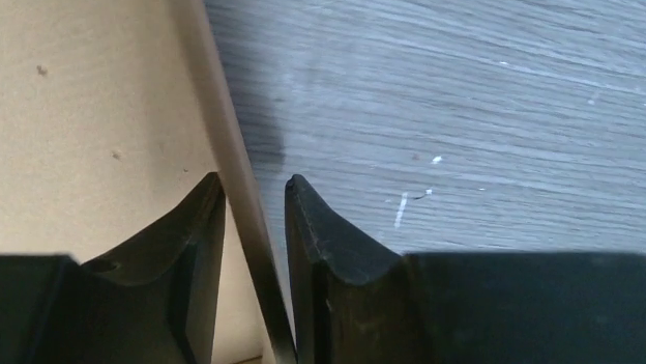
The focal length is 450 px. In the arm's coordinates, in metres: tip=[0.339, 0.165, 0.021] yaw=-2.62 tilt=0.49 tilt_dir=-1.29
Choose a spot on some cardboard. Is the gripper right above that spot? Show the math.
Cardboard: at (33, 120)
Going straight down, the gripper lands at: (251, 177)
Error right in the image ≈ -0.068 m
Error up in the image ≈ 0.022 m
Image right, in the arm's axes = (cos(yaw), sin(yaw)) = (cos(-2.62), sin(-2.62)) = (-0.867, -0.498)
Image up, in the arm's axes = (-sin(yaw), cos(yaw)) = (0.498, -0.867)
Move = error right * image right + error up * image up = -0.068 * (-0.867, -0.498) + 0.022 * (0.498, -0.867) = (0.070, 0.015) m
Goal = tip + move = (0.339, 0.165) + (0.070, 0.015) = (0.409, 0.180) m
Length of the move = sqrt(0.070^2 + 0.015^2) = 0.072 m
Lined up (within 0.02 m)? 0.072 >= 0.02, so no
